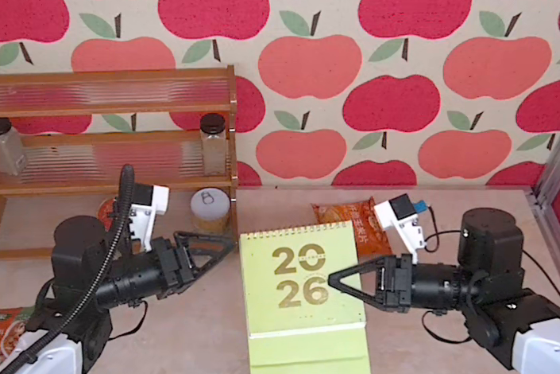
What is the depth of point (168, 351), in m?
0.997
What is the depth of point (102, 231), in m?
0.649
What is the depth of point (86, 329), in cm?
63.1
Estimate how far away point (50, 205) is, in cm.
119.7
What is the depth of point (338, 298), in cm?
74.3
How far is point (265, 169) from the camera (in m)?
1.242
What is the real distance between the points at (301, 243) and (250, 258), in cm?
7.0
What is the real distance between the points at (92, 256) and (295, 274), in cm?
26.5
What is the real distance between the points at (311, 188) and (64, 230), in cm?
70.9
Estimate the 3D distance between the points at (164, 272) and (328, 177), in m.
0.657
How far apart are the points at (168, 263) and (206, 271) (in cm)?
4.7
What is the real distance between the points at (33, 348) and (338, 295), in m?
0.373
